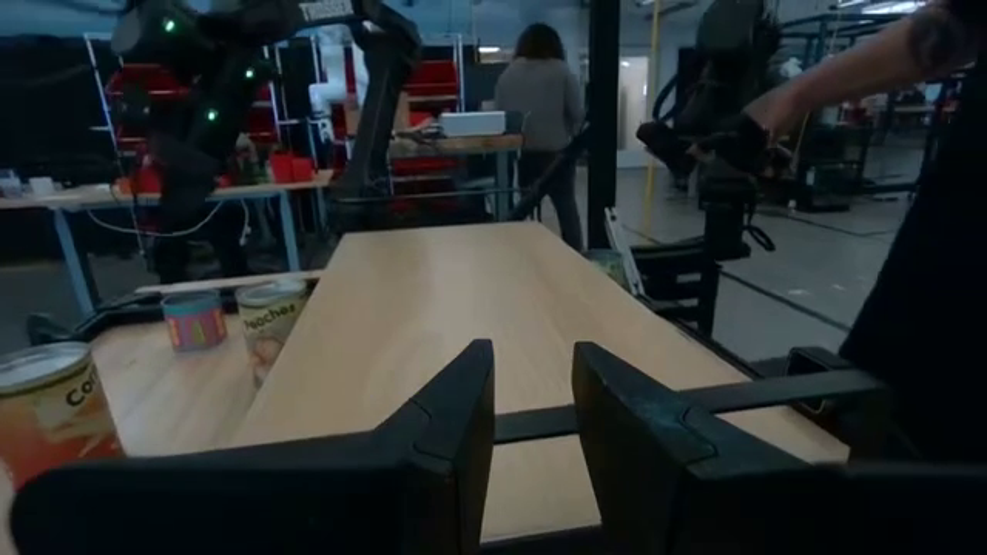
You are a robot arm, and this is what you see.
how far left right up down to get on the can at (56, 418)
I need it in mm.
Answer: left 325 millimeters, then down 156 millimeters
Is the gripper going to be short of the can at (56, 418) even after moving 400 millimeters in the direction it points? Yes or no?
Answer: no
